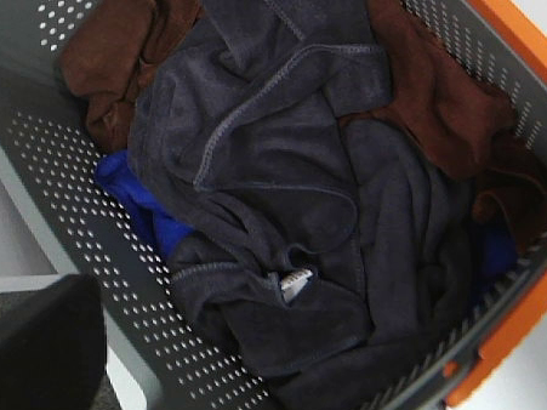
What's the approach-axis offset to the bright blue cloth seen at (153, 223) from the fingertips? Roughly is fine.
30 centimetres
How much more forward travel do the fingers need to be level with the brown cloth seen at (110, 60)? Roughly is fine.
36 centimetres
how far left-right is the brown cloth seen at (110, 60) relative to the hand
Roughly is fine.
Left 17 centimetres
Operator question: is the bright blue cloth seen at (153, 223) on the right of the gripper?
No
